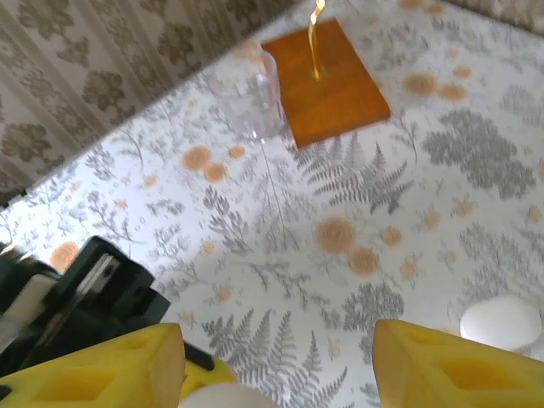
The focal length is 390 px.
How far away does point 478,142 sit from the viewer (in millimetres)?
431

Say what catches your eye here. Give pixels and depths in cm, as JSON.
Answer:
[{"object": "white oval case", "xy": [501, 321], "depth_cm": 31.2}]

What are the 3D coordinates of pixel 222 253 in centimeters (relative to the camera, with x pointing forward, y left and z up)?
(43.3, 5.4, -5.4)

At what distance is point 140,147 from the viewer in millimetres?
552

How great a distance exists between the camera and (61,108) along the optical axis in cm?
59.4

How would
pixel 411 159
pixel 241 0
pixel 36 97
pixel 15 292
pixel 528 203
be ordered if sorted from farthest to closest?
pixel 241 0, pixel 36 97, pixel 411 159, pixel 528 203, pixel 15 292

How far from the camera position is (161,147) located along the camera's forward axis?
0.542 m

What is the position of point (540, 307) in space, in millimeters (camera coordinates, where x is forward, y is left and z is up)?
(333, -230, -89)

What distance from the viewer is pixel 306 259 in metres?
0.406

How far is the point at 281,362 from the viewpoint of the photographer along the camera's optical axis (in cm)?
35.9

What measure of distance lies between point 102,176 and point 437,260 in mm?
437

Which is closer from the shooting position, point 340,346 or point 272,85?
point 340,346

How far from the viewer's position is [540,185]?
1.276ft

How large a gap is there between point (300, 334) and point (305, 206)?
0.139 meters

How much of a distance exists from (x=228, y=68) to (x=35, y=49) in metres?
0.266

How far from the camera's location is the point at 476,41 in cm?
51.4

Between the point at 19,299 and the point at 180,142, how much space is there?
442mm

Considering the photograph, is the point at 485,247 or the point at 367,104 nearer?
the point at 485,247
